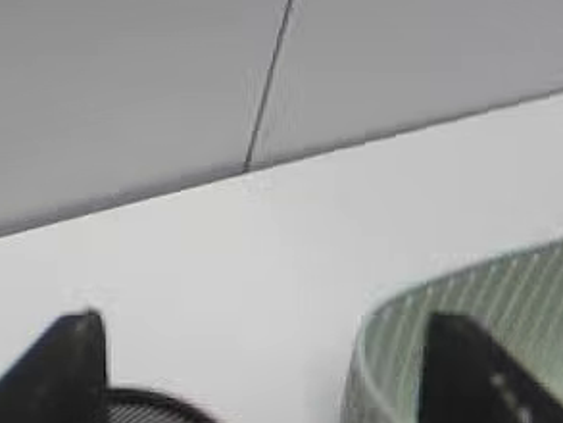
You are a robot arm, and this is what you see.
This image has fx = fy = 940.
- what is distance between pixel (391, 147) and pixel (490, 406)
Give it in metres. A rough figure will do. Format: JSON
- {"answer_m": 0.47}
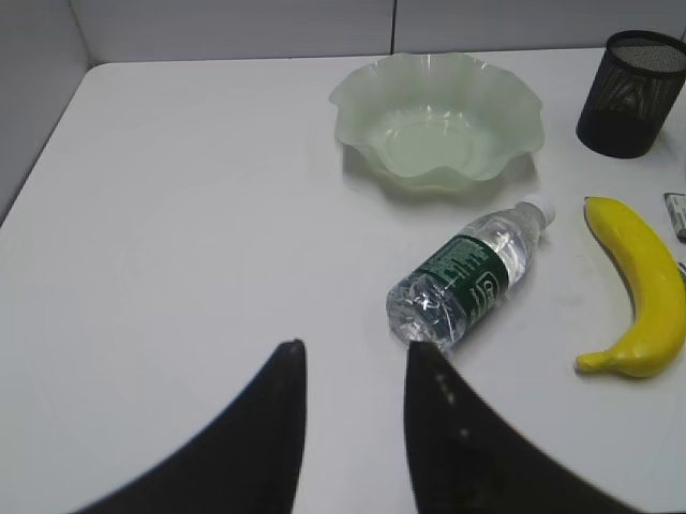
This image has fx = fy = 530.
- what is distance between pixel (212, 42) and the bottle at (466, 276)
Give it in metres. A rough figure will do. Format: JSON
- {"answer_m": 0.48}
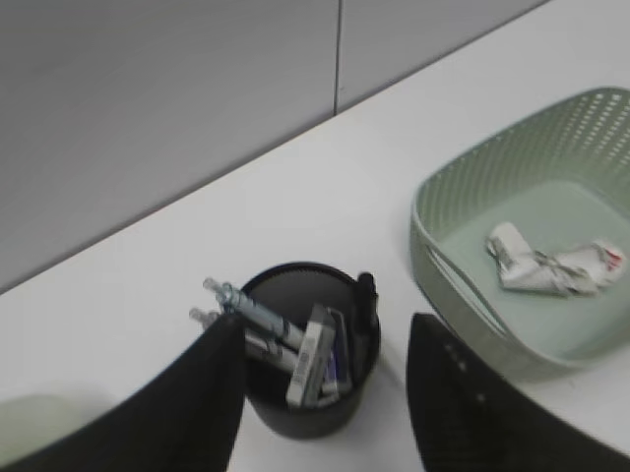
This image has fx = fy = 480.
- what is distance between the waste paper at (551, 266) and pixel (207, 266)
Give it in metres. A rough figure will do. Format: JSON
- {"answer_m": 0.25}
